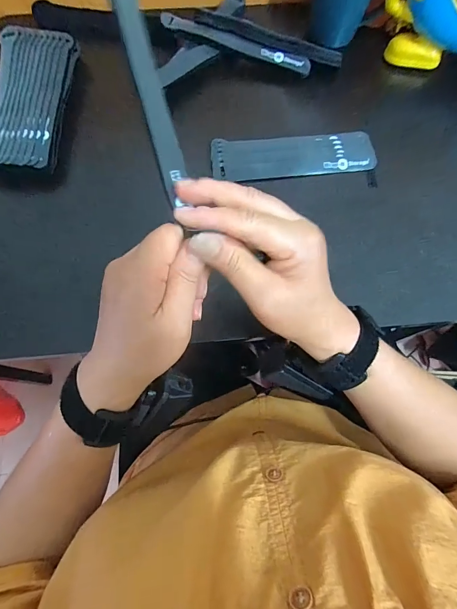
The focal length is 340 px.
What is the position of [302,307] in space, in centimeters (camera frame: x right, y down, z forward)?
(5.1, 0.2, 23.0)

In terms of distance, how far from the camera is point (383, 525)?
0.690 ft

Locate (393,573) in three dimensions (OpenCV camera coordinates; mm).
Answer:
(92, 149, 187)

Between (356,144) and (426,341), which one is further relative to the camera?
(426,341)

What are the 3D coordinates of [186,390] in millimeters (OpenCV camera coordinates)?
(-35, 73, 285)

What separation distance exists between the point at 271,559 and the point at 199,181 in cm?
24.4

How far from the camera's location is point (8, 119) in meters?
0.394

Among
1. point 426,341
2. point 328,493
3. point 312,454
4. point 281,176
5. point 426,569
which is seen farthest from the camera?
point 426,341

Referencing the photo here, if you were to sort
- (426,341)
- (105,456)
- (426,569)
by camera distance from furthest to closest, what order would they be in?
1. (426,341)
2. (105,456)
3. (426,569)

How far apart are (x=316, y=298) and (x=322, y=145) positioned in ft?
0.905

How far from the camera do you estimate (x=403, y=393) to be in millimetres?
280

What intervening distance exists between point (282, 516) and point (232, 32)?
1.806ft

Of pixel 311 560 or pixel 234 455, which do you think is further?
pixel 234 455

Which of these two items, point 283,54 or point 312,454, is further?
point 283,54

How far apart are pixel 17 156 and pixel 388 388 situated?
0.452 meters

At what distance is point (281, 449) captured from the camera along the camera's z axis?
0.281 m

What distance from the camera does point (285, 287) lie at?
0.222 meters

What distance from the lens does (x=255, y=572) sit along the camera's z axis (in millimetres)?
203

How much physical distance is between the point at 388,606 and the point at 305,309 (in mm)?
164

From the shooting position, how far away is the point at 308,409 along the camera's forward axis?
1.239ft

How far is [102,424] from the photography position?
241 millimetres

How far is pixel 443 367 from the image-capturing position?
3.287 ft

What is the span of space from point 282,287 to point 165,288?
0.255 feet
